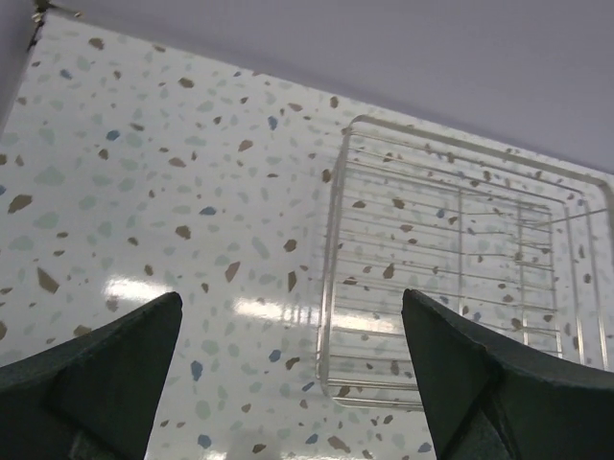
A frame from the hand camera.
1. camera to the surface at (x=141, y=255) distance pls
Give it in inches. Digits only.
16.7
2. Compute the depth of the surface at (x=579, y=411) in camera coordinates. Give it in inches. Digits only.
2.1
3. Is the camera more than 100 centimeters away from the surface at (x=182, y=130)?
no
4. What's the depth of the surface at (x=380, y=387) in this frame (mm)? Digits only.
466
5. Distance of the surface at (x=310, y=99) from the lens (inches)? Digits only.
21.2
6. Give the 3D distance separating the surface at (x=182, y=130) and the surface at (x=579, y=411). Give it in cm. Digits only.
49.1
